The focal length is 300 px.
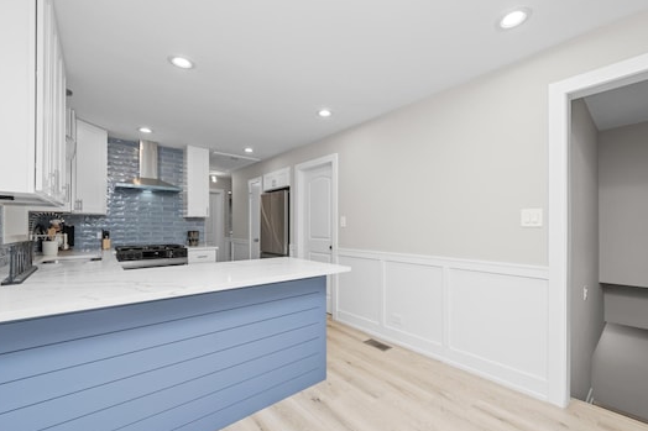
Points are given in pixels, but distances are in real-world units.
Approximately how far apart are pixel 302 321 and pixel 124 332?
3.60ft

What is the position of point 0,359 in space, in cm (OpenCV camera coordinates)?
(-127, 58, 124)

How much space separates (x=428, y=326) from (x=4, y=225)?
3.60m

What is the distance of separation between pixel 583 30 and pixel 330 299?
3555mm

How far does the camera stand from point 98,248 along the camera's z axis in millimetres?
4313

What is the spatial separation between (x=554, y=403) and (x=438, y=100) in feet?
8.41

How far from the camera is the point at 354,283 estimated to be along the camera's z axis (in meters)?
3.61

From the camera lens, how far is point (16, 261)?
1.77 metres

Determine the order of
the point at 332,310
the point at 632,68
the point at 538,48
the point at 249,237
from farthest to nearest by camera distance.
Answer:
the point at 249,237 > the point at 332,310 > the point at 538,48 > the point at 632,68

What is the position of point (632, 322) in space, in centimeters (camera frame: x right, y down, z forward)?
(418, 146, 371)

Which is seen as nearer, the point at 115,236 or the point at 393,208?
the point at 393,208

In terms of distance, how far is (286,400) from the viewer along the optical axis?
6.81 ft

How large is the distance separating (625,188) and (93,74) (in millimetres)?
5819

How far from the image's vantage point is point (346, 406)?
198cm

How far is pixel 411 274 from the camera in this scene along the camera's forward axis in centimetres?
294

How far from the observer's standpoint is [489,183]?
233 centimetres

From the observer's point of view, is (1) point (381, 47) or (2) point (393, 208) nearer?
(1) point (381, 47)

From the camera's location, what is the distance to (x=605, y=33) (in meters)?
1.80

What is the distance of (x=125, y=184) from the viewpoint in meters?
4.18

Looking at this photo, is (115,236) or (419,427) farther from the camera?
(115,236)

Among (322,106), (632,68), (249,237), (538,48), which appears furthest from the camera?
(249,237)

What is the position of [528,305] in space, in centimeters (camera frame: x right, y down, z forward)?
(151, 67, 207)

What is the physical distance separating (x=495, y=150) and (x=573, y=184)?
873 millimetres
